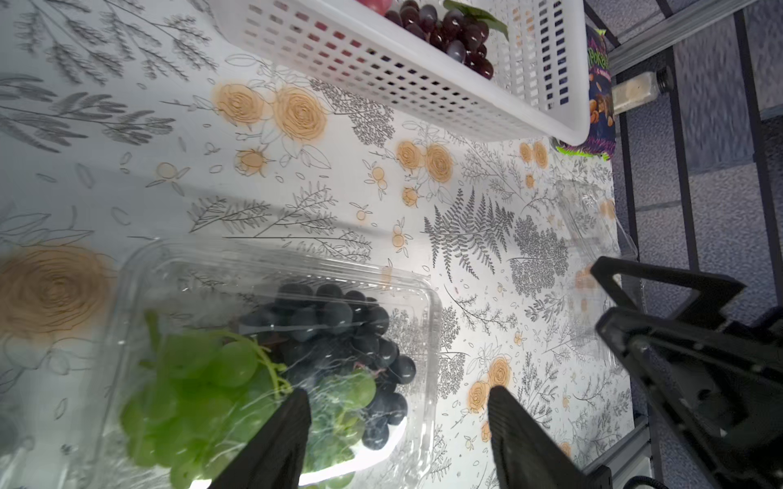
In the wrist camera frame, the gripper points at the white basket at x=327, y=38 by going up.
The gripper's remaining advance to be level with the white basket is 5.2 in.
The lateral correction needed for the white basket is to the left.
